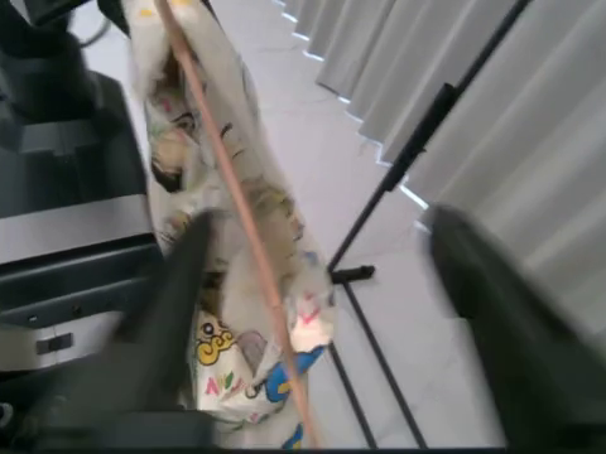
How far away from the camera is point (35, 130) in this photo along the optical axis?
1.387 feet

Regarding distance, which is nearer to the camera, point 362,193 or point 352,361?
point 352,361

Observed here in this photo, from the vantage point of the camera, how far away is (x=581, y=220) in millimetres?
1186

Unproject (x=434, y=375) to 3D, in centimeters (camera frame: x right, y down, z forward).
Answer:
(40.7, 46.0, 126.3)

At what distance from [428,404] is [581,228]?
0.678 m

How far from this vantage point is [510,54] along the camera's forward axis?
1.310 m

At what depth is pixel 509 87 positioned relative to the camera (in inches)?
52.63

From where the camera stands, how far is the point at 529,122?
1277mm

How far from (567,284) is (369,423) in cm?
73.2

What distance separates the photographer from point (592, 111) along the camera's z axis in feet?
3.694

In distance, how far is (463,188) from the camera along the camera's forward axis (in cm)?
151.5

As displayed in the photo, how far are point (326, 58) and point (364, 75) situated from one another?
26.7 centimetres

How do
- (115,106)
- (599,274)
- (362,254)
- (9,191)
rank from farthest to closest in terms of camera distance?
(362,254) > (599,274) > (115,106) > (9,191)

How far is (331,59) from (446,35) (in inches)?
26.18

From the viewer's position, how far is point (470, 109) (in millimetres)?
1472

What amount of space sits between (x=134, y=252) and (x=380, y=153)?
1609 mm

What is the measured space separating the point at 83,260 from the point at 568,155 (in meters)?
1.306

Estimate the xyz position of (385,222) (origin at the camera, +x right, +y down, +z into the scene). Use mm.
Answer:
(324, -19, 1619)

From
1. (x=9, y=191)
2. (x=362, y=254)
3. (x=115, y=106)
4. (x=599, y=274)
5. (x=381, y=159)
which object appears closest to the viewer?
(x=9, y=191)

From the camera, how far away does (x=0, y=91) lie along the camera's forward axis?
0.422m

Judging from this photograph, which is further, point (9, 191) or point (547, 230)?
point (547, 230)

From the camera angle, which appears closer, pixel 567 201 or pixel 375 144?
pixel 567 201

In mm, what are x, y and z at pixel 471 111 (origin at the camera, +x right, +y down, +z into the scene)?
(606, -419, 1474)
